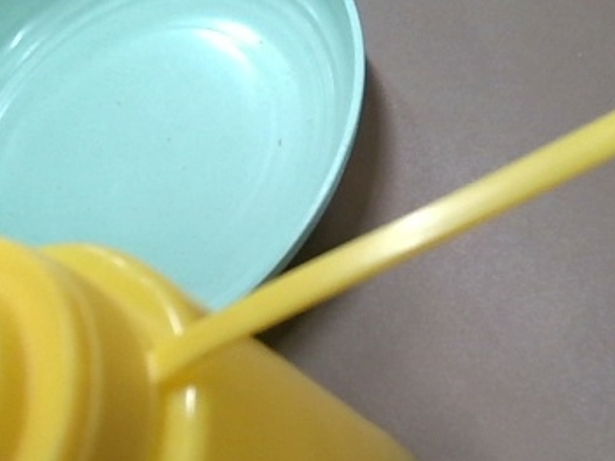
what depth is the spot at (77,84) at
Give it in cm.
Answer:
29.5 centimetres.
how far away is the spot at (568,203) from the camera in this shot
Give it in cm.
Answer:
20.6 centimetres.
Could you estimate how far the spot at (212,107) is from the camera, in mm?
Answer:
265 millimetres.
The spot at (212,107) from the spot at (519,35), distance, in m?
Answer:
0.115 metres.
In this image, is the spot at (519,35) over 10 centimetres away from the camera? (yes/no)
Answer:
Yes.
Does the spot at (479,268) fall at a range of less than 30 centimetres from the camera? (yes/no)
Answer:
Yes.
